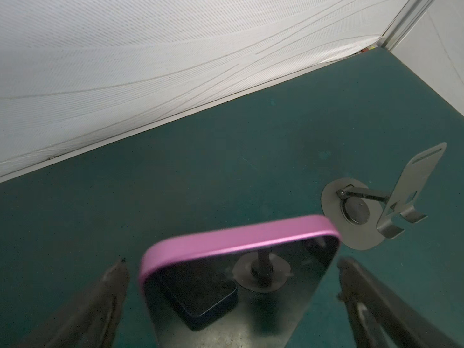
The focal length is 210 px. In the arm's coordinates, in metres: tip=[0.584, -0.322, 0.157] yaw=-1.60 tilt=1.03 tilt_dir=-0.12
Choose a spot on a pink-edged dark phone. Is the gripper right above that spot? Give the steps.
Pink-edged dark phone: pixel (229, 283)
Spot straight below the gripper: (231, 275)
Gap right in the image ≈ -0.004 m
Gap up in the image ≈ -0.003 m
Image right, in the arm's axes = (cos(yaw), sin(yaw)) = (cos(-1.60), sin(-1.60)) = (-0.029, -1.000)
Image up, in the arm's axes = (-sin(yaw), cos(yaw)) = (1.000, -0.029)
Move = gap right × image right + gap up × image up = -0.004 × (-0.029, -1.000) + (-0.003) × (1.000, -0.029) = (-0.003, 0.004) m
Target = tip + move = (0.584, -0.322) + (-0.003, 0.004) = (0.581, -0.318) m
Distance to move = √((-0.003)² + 0.004²) = 0.005 m
Lined up (within 0.02 m)? 0.005 < 0.02, so yes
